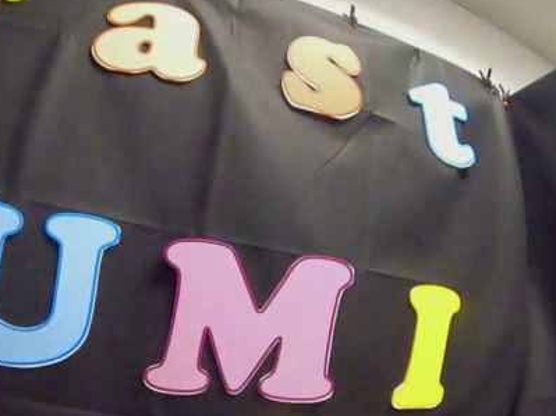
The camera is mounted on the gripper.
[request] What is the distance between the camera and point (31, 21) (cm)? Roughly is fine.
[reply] Around 69 centimeters
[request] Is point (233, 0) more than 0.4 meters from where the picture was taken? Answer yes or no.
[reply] Yes
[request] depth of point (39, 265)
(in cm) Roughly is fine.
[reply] Around 60 centimeters
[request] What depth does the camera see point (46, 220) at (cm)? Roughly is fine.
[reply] Around 62 centimeters
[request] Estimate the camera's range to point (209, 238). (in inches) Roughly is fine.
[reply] Around 29 inches
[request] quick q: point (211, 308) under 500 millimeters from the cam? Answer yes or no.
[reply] No
